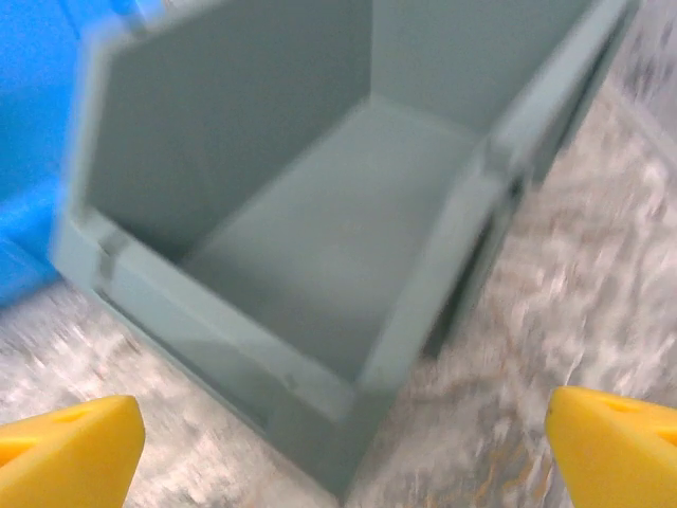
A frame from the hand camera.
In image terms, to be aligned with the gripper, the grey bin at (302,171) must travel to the right.
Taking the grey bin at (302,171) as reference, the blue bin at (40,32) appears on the left side in the photo.
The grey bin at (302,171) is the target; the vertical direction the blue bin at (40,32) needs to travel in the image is down.
